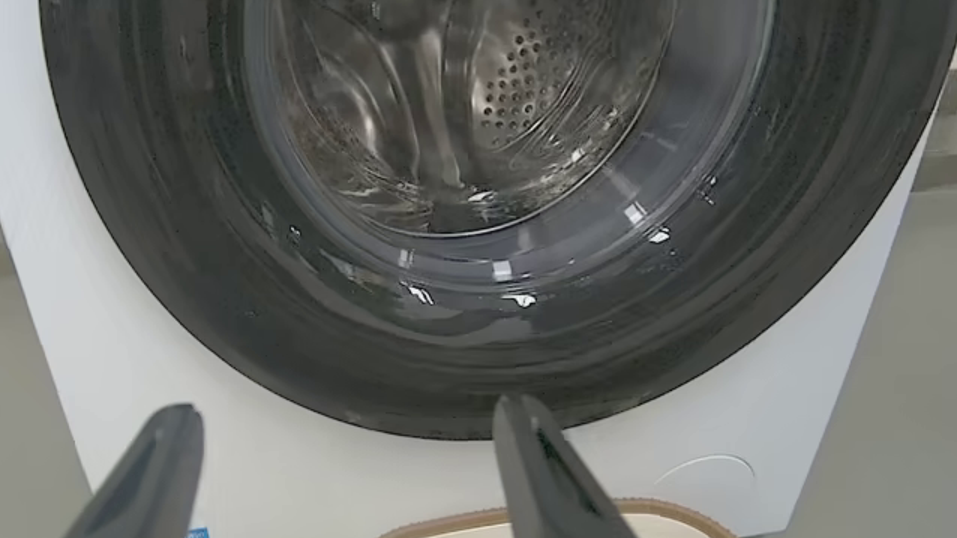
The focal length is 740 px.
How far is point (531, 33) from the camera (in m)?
0.45
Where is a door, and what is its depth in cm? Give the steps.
Location: (132, 146)
Edges: (57, 104), (935, 104)
Size in pixels = 935 − 57 = 878 px
Actual size ≈ 47.2 cm
Depth = focal length × actual size / size in pixels = 740 × 47.2 / 878 = 39.8 cm
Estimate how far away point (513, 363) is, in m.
0.47
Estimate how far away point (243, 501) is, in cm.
53.2
